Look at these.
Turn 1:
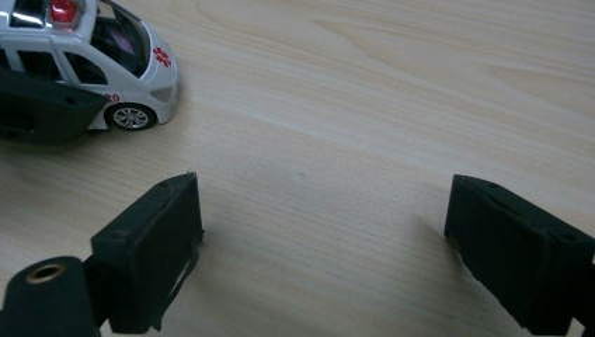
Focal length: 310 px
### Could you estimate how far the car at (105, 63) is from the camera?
about 9.7 cm

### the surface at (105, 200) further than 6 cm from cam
yes

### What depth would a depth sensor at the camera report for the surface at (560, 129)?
about 12.6 cm

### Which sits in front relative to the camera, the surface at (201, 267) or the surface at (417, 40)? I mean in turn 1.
the surface at (201, 267)

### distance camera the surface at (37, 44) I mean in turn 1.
about 8.9 cm

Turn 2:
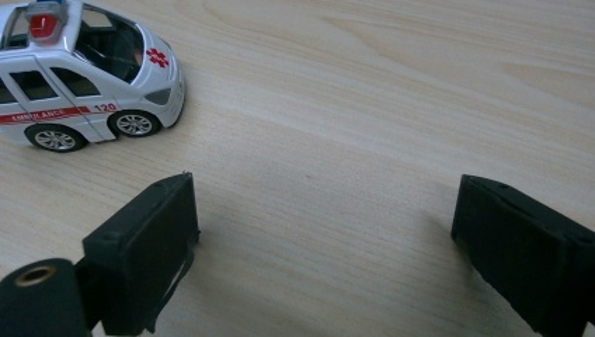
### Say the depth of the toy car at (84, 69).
about 9.3 cm

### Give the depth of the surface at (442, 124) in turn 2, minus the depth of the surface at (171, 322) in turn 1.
3.4 cm

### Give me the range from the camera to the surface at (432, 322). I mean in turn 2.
about 8.8 cm

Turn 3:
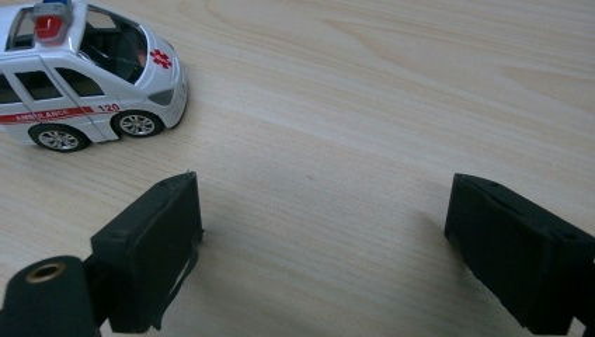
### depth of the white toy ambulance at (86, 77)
about 9.6 cm

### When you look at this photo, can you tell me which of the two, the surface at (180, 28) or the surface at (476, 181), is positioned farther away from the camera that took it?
the surface at (180, 28)

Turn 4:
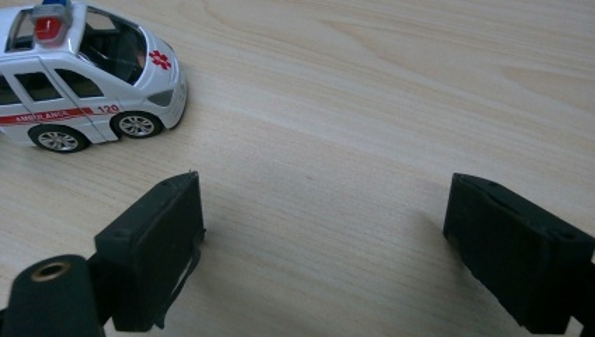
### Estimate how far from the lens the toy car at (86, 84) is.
about 9.8 cm

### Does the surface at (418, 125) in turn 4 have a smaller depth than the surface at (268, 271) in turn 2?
no

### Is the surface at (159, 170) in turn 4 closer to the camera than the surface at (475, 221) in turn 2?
no

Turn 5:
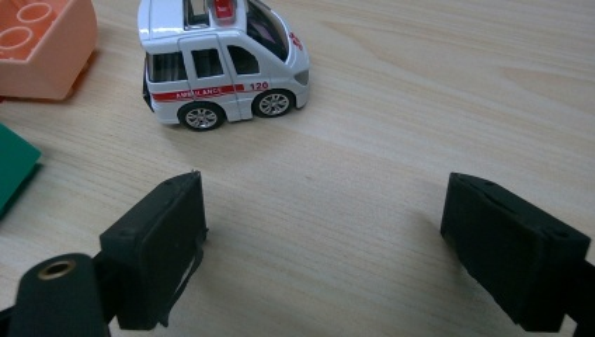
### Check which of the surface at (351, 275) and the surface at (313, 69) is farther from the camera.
the surface at (313, 69)

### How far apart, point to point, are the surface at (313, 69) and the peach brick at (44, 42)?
about 10.6 cm

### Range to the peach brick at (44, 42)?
about 11.4 cm

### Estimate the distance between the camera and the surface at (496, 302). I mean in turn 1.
about 9.3 cm

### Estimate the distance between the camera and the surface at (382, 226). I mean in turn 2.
about 10.2 cm

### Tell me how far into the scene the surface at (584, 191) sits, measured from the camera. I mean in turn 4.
about 10.9 cm

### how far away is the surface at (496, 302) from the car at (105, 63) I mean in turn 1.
about 14.4 cm

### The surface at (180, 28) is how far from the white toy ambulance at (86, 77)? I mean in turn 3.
about 7.1 cm

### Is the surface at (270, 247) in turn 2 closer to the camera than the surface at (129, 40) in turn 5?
yes

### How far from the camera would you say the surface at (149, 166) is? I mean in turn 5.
about 11.5 cm

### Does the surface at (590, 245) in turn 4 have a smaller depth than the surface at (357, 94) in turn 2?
yes

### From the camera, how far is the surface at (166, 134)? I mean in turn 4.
about 12.2 cm

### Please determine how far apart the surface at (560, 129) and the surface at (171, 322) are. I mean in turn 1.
about 16.3 cm

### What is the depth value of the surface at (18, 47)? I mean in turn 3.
about 9.0 cm

